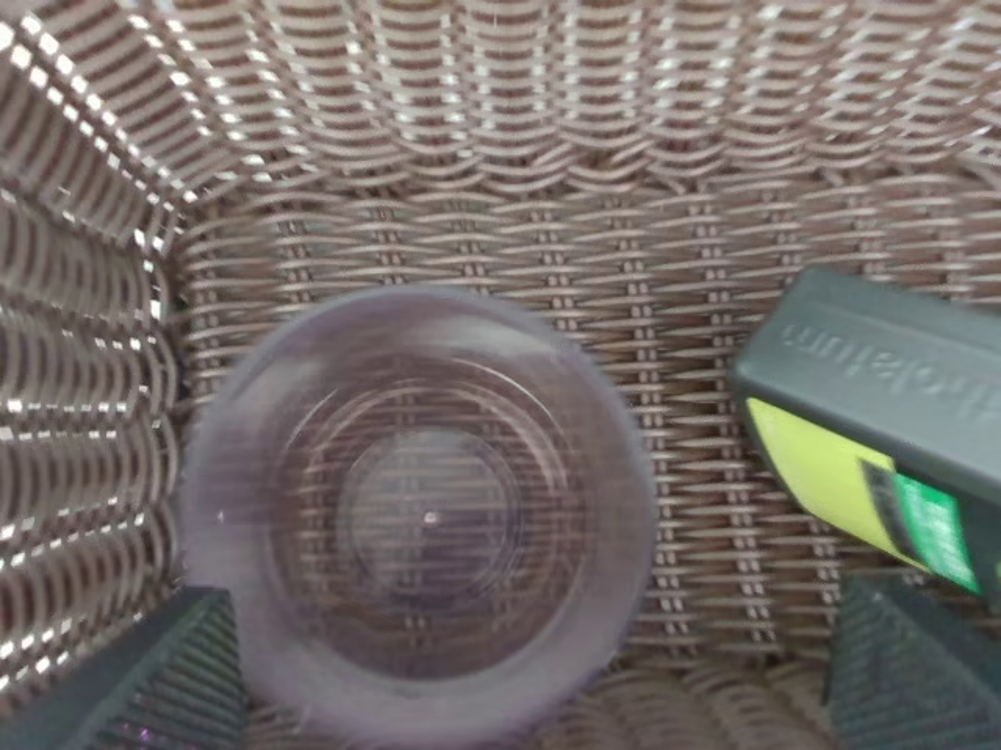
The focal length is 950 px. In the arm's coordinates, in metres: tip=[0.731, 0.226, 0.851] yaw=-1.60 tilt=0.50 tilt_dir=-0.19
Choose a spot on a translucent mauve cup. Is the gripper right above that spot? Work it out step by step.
Translucent mauve cup: at (415, 510)
Going straight down, the gripper lands at: (481, 543)
Gap right in the picture ≈ -0.016 m
Gap up in the picture ≈ 0.008 m
Picture right, in the arm's axes = (cos(yaw), sin(yaw)) = (cos(-1.60), sin(-1.60)) = (-0.029, -1.000)
Picture up, in the arm's axes = (-sin(yaw), cos(yaw)) = (1.000, -0.029)
Move = gap right × picture right + gap up × picture up = -0.016 × (-0.029, -1.000) + 0.008 × (1.000, -0.029) = (0.008, 0.016) m
Target = tip + move = (0.731, 0.226) + (0.008, 0.016) = (0.739, 0.242) m
Distance to move = √(0.008² + 0.016²) = 0.018 m
Lined up (within 0.02 m)? 0.018 < 0.02, so yes
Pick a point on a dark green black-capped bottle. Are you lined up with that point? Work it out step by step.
Dark green black-capped bottle: at (868, 432)
Going straight down, the gripper lands at: (481, 543)
Gap right in the picture ≈ 0.073 m
Gap up in the picture ≈ 0.024 m
Picture right, in the arm's axes = (cos(yaw), sin(yaw)) = (cos(-1.60), sin(-1.60)) = (-0.029, -1.000)
Picture up, in the arm's axes = (-sin(yaw), cos(yaw)) = (1.000, -0.029)
Move = gap right × picture right + gap up × picture up = 0.073 × (-0.029, -1.000) + 0.024 × (1.000, -0.029) = (0.022, -0.074) m
Target = tip + move = (0.731, 0.226) + (0.022, -0.074) = (0.753, 0.152) m
Distance to move = √(0.022² + (-0.074)²) = 0.077 m
Lined up (within 0.02 m)? 0.077 ≥ 0.02, so no
